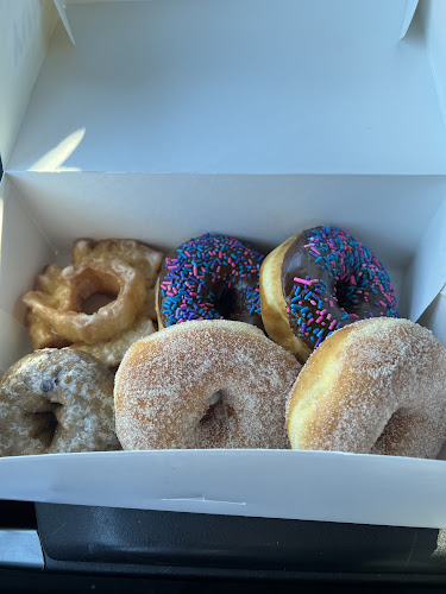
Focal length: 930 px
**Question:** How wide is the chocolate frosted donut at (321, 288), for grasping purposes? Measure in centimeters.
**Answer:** 7.3 centimeters

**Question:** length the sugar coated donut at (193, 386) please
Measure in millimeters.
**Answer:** 95 millimeters

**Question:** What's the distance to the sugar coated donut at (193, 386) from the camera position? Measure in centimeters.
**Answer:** 47.8 centimeters

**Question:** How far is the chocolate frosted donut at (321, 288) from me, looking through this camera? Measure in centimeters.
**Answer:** 51.2 centimeters

